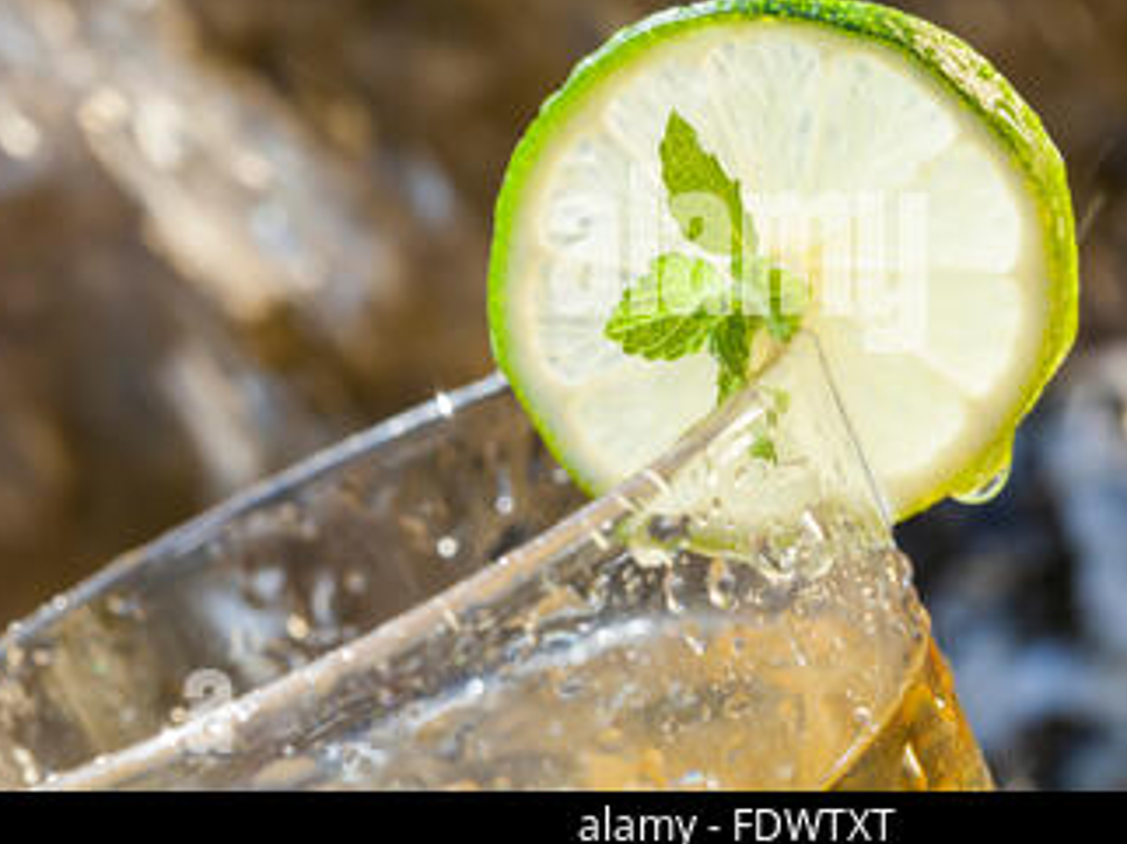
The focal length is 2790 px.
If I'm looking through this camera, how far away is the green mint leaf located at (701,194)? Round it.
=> 25 centimeters
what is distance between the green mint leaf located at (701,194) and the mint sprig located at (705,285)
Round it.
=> 1 centimeter
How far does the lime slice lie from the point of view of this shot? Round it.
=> 25 centimeters
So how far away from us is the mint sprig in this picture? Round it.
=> 24 centimeters
